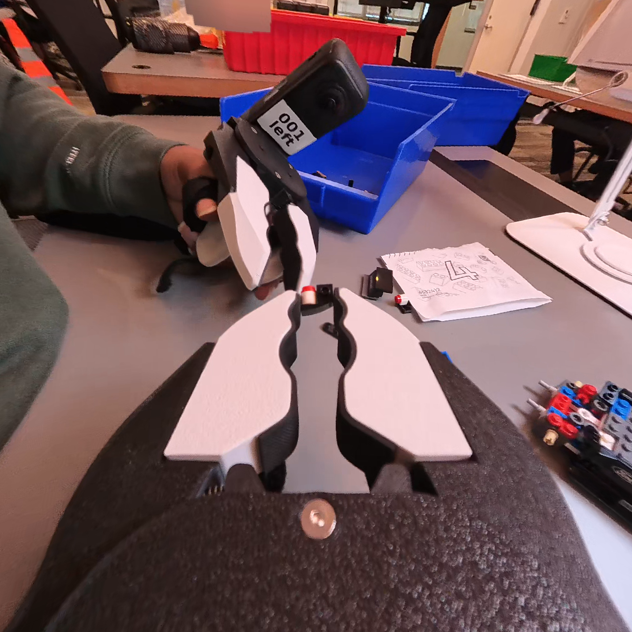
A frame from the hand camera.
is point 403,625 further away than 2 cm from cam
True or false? true
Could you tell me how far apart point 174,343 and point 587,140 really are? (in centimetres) 208.7 cm
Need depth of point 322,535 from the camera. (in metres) 0.053 m
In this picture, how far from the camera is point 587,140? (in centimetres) 143.2 cm
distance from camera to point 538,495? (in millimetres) 57 mm
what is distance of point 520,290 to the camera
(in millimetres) 286 mm
